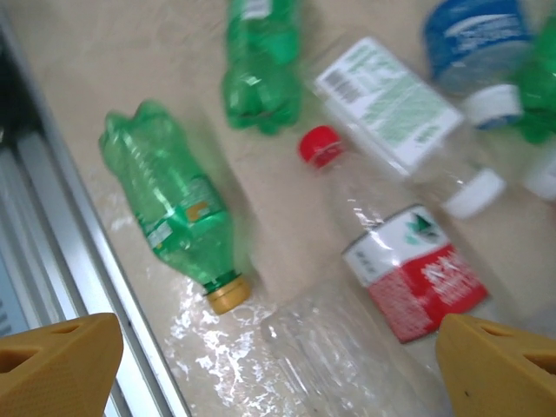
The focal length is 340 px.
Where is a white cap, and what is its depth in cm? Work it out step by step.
Pixel: (487, 186)
Edges: (465, 185), (485, 207)
Span in pixels = √((485 − 465)² + (207 − 185)²) = 30 px
Physical span ≈ 2.0 cm
Distance = focal length × physical span / span in pixels = 340 × 2.0 / 30 = 22.7 cm
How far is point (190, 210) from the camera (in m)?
0.229
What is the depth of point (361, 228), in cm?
22.8
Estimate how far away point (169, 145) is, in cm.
24.9
